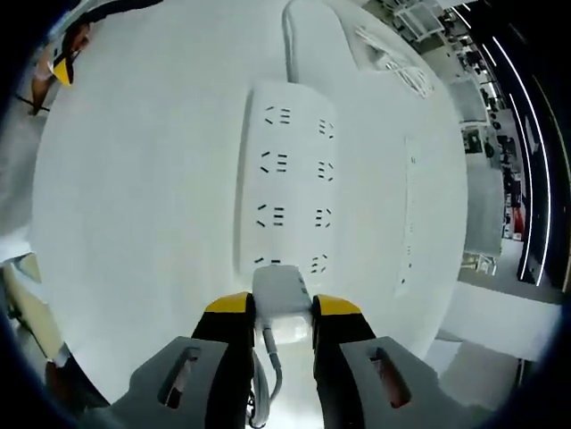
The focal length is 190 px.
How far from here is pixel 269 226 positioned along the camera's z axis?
0.169m

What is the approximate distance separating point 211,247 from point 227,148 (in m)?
0.096

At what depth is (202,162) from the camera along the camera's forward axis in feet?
0.525

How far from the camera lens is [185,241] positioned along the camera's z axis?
15.9 cm

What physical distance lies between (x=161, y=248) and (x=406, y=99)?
49.5 cm

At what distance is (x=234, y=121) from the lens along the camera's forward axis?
0.168 meters

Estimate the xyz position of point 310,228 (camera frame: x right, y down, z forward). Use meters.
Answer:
(0.025, 0.014, 0.185)

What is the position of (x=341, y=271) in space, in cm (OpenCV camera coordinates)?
(7.4, 7.6, 23.5)

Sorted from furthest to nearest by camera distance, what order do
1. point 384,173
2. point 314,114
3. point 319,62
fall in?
point 384,173 → point 319,62 → point 314,114

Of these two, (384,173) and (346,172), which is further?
(384,173)

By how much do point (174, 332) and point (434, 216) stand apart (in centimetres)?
53.7

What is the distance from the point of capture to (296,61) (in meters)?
0.189

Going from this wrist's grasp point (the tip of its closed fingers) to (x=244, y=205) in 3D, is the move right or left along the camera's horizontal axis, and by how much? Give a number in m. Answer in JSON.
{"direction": "left", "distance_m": 0.050}

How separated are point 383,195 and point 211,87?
0.273 meters

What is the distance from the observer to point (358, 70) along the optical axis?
0.232m

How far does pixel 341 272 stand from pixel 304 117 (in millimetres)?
195

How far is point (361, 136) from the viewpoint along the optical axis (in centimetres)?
23.5

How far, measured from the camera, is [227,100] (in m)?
0.163

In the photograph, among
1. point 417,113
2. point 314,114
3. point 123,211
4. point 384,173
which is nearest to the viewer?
point 123,211

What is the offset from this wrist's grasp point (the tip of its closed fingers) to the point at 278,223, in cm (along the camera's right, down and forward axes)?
(-1.8, -4.7, 4.3)

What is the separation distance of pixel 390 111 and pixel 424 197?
192 millimetres

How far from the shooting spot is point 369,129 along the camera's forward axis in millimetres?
242

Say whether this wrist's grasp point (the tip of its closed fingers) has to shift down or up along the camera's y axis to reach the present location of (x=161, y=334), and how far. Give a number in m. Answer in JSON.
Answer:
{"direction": "down", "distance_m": 0.083}

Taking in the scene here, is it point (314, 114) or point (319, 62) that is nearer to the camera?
point (314, 114)

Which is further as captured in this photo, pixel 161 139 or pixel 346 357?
pixel 161 139

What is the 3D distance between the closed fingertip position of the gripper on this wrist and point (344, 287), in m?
0.143

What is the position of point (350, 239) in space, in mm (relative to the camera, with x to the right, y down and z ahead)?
(85, 34, 236)
